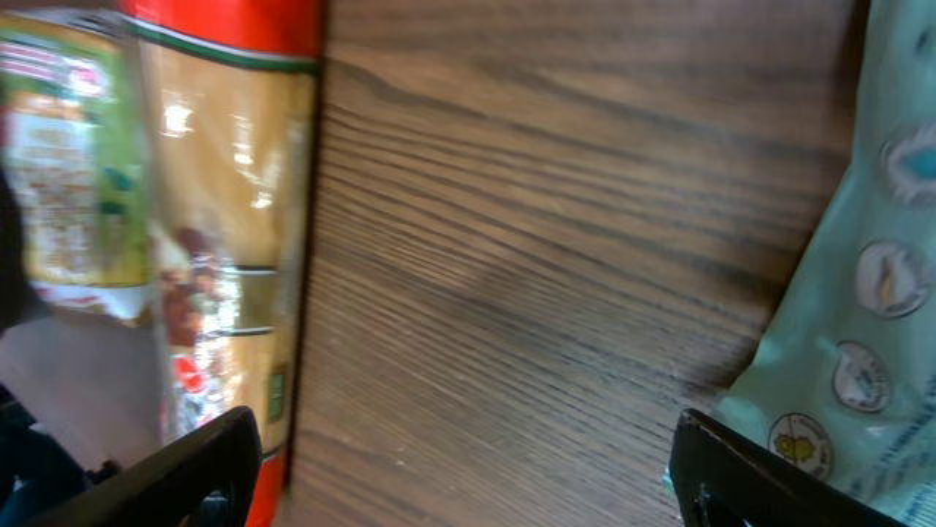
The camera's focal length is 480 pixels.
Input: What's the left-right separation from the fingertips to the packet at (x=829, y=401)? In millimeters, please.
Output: 87 right
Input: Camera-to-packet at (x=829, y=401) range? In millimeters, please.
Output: 111
